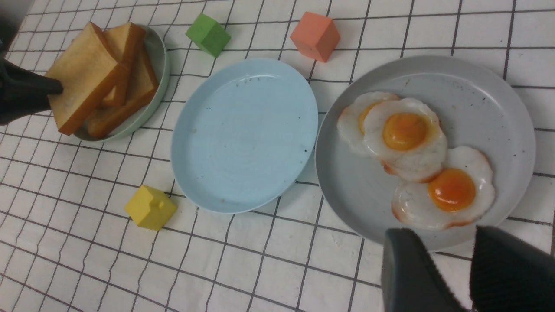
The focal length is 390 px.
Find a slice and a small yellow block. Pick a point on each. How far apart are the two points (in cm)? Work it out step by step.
Slice: at (87, 70), depth ≈ 50.5 cm
Small yellow block: at (151, 208), depth ≈ 43.5 cm
Difference in the image plane ≈ 19.8 cm
Depth difference = 50.5 − 43.5 = 7.0 cm
Distance = √(difference in the image plane² + depth difference²) = √(19.8² + 7.0²) = 21.0 cm
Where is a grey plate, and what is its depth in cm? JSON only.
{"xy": [477, 104], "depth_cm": 35.7}
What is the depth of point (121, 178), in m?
0.515
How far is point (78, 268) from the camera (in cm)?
49.5
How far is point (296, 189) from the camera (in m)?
0.406
